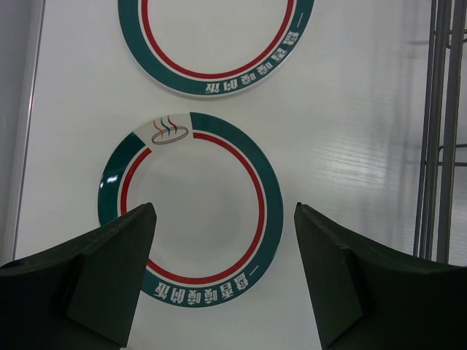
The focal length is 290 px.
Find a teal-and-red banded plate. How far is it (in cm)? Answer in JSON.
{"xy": [208, 179], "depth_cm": 30.3}
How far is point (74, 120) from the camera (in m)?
0.333
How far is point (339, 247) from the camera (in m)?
0.086
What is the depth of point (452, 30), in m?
0.249
